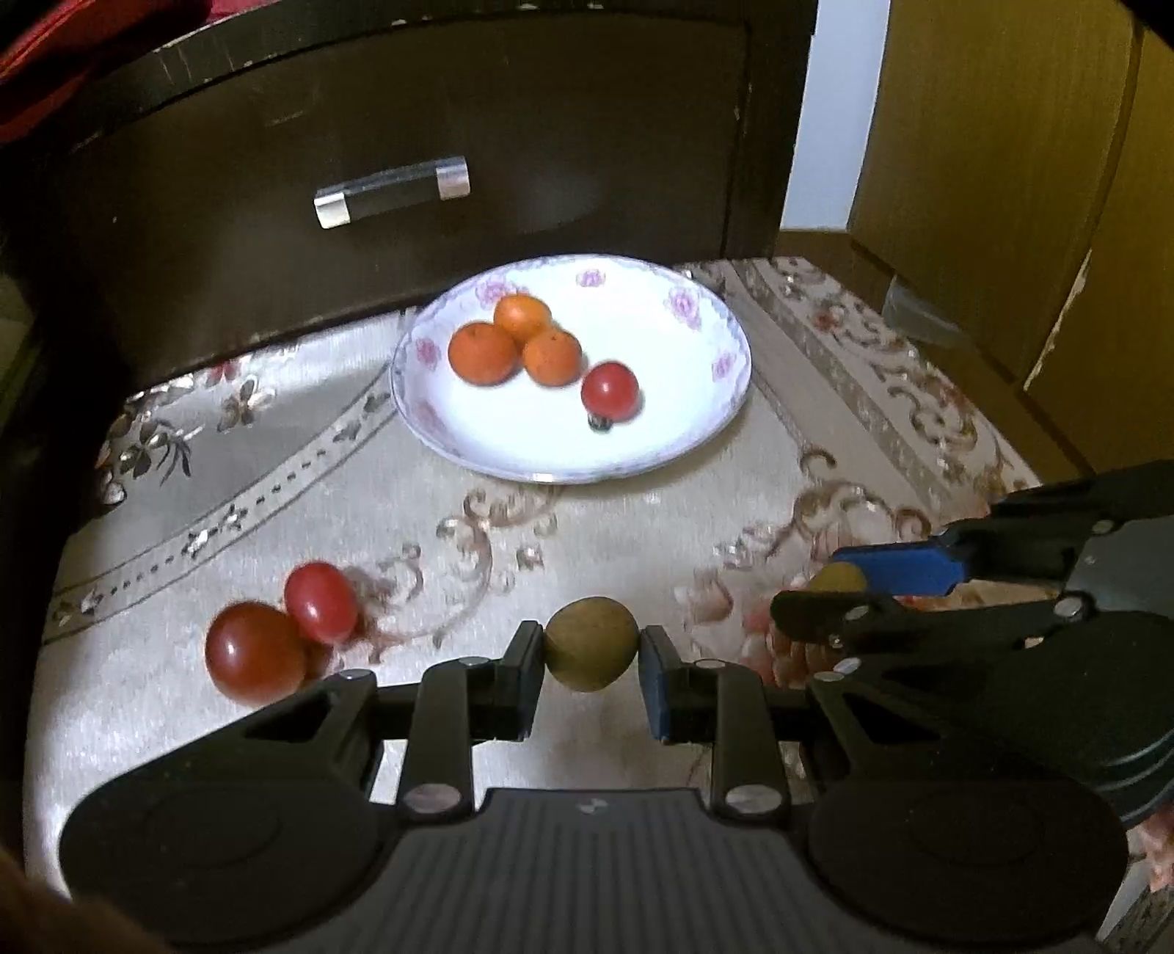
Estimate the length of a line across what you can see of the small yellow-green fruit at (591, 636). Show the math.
Physical size ≈ 2.7 cm
Edge pixels: (591, 597), (593, 692)
Size in pixels = √((593 - 591)² + (692 - 597)²) = 95 px
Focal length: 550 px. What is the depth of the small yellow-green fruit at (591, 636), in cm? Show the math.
Distance from the camera = focal length · physical size / size in pixels = 550 · 2.7 / 95 = 15.6 cm
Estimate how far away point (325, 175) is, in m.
0.241
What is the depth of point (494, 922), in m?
0.039
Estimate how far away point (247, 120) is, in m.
0.195
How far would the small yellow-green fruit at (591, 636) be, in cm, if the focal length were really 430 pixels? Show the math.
Distance from the camera = focal length · physical size / size in pixels = 430 · 2.7 / 95 = 12.2 cm
